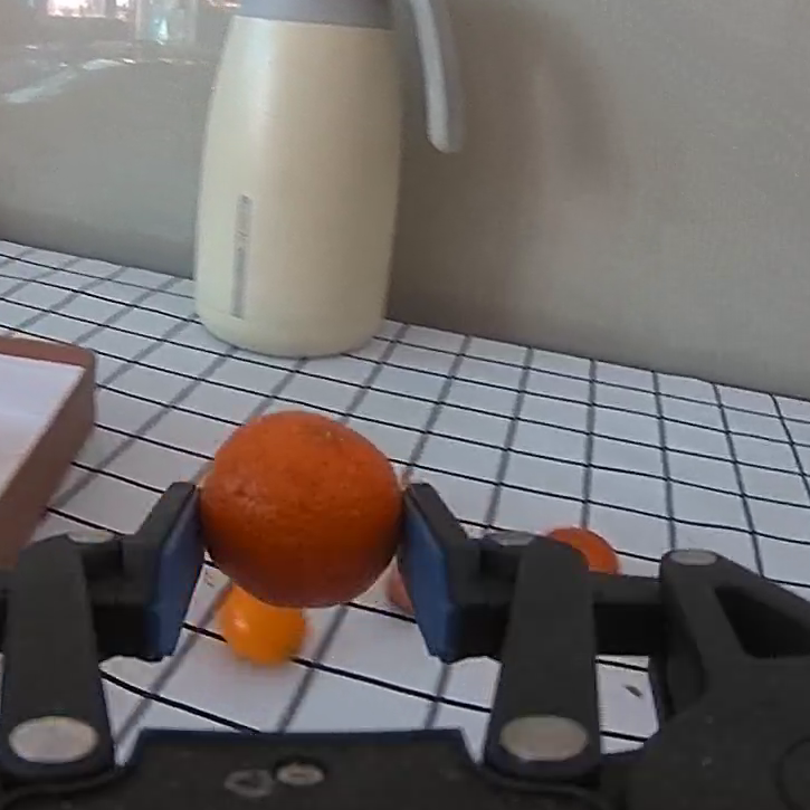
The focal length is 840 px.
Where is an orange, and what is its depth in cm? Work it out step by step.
Location: (299, 506)
Edge pixels: (213, 460), (387, 562)
Apparent size = sqrt((387 - 213)**2 + (562 - 460)**2) = 202 px
Physical size ~ 3.4 cm
Distance = focal length * physical size / apparent size = 840 * 3.4 / 202 = 14.1 cm
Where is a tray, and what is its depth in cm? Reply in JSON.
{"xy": [15, 401], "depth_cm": 44.0}
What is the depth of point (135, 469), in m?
0.414
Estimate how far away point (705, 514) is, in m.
0.404
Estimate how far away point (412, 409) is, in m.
0.502
